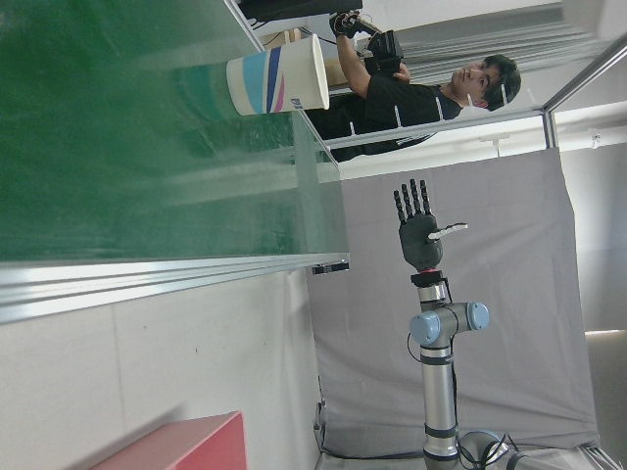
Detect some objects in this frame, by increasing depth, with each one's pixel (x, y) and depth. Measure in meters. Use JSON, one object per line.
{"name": "striped paper cup", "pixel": [288, 76], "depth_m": 0.403}
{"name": "red box", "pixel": [215, 443], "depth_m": 0.608}

